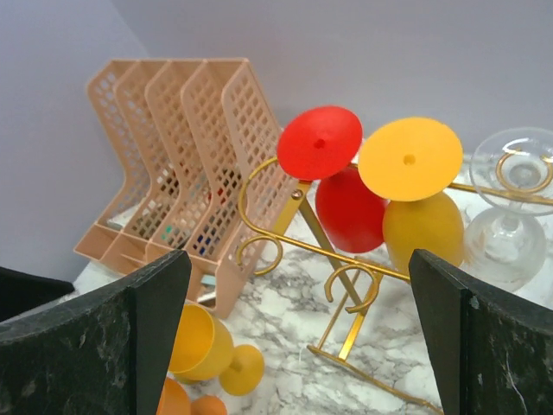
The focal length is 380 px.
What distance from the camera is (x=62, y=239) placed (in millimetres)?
829

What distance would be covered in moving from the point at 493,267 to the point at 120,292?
1.053 feet

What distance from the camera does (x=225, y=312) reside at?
63.5 cm

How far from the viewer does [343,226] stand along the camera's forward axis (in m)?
0.389

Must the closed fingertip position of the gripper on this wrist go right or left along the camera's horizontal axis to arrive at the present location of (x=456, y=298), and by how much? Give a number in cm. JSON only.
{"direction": "right", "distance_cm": 3.9}

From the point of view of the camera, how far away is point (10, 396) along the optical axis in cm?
6.7

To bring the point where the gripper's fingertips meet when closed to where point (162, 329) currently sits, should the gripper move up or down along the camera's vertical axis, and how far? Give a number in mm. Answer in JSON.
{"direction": "down", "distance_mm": 20}

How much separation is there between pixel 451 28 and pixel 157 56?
66.5 cm

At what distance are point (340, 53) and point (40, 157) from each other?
1.968 feet

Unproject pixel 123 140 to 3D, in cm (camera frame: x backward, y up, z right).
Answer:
(-77.6, 13.3, -30.0)

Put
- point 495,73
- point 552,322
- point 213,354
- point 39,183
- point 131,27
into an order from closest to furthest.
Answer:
point 552,322 < point 213,354 < point 495,73 < point 39,183 < point 131,27

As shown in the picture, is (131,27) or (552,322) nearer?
(552,322)

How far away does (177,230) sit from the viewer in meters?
0.744

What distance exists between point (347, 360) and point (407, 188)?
1.181ft

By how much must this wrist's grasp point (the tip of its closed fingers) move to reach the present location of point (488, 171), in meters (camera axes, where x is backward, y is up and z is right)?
(-0.088, 0.044, 0.132)

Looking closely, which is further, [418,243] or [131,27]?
[131,27]

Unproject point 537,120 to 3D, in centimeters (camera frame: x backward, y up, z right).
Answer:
(-53.9, 13.4, 40.2)

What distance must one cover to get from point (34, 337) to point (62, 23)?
85.2cm

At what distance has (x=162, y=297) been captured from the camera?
4.96 inches

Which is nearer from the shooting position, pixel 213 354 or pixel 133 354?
pixel 133 354

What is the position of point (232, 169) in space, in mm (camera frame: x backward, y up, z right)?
(-707, 71, -80)

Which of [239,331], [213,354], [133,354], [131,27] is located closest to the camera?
[133,354]

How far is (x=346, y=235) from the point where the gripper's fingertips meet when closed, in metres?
0.260

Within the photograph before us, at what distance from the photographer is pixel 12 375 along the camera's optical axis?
67 mm

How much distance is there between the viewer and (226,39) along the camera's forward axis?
736 mm

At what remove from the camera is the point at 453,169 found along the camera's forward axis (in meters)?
0.250

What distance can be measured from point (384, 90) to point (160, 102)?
384 mm
